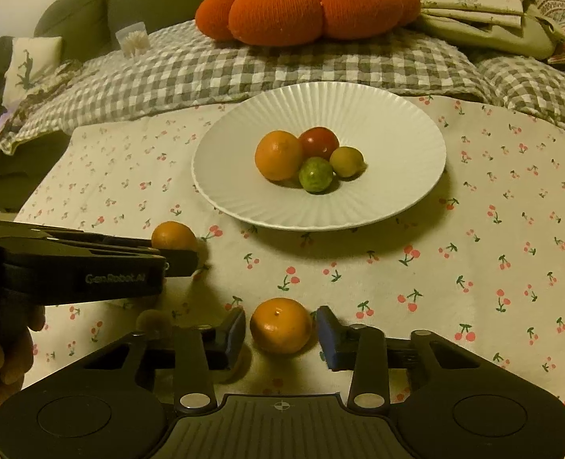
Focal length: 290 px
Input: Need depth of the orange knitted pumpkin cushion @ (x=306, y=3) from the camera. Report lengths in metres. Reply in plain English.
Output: Relative to the camera, the orange knitted pumpkin cushion @ (x=306, y=3) sits at a depth of 0.289 metres.
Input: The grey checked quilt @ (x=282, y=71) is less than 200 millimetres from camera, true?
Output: Nope
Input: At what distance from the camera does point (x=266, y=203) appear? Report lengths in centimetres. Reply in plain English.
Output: Looking through the camera, point (x=266, y=203) is about 21.7 centimetres away.
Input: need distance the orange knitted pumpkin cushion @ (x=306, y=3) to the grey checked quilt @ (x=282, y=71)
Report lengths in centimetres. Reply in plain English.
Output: As the crow flies, the orange knitted pumpkin cushion @ (x=306, y=3) to the grey checked quilt @ (x=282, y=71) is 10.0 centimetres.
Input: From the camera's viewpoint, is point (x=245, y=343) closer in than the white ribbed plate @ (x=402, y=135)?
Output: Yep
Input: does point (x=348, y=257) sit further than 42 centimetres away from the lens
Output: Nope
